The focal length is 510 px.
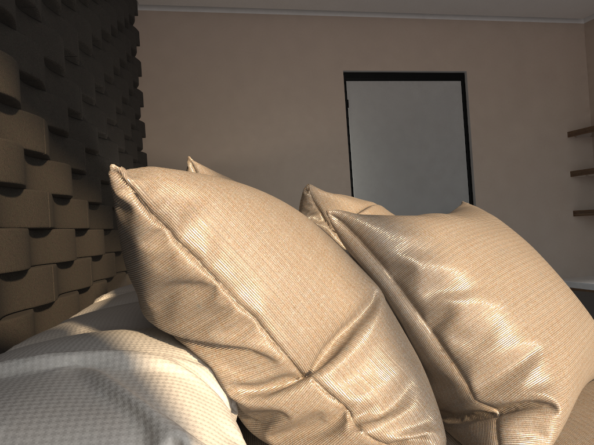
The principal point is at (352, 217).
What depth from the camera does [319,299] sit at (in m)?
0.70

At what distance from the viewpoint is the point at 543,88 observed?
4.18m

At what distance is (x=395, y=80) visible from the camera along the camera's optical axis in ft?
12.9

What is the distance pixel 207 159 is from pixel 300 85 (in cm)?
86

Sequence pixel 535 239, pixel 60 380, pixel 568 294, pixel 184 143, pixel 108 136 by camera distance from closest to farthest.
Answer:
pixel 60 380, pixel 568 294, pixel 108 136, pixel 184 143, pixel 535 239

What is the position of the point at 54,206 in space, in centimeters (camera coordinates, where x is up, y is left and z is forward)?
(3, 90, 154)

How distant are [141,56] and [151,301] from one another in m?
3.28

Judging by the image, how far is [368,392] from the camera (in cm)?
68

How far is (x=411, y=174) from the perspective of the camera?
3.95m

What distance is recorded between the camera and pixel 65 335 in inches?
35.1

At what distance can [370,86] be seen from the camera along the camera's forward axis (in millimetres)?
3897

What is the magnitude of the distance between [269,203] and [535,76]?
13.0 ft

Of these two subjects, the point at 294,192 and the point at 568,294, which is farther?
the point at 294,192

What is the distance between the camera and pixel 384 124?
391 centimetres

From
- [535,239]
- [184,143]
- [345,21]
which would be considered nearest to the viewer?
[184,143]

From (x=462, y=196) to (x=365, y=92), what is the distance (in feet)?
3.65

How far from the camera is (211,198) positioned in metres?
0.64

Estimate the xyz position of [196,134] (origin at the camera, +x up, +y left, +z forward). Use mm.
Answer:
(575, 1088, 3544)

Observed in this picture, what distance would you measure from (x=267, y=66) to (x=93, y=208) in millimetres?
2018

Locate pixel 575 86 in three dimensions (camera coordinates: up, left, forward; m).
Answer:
(1.10, -1.85, 4.25)

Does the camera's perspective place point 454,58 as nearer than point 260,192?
No

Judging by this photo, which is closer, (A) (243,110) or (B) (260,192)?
(B) (260,192)

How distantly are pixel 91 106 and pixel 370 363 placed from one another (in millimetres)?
1820
